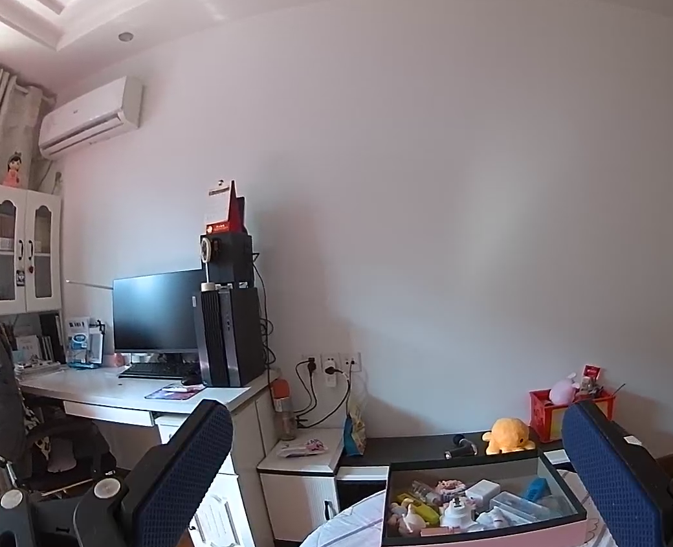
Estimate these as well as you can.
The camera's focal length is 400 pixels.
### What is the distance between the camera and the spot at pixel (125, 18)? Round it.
161 cm.

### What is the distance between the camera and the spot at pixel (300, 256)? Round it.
172 cm.

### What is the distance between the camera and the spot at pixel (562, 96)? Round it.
152 cm.

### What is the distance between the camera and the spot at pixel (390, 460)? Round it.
138 cm.

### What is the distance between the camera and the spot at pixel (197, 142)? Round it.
186 cm.

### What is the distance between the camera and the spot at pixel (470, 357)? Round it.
157 cm.

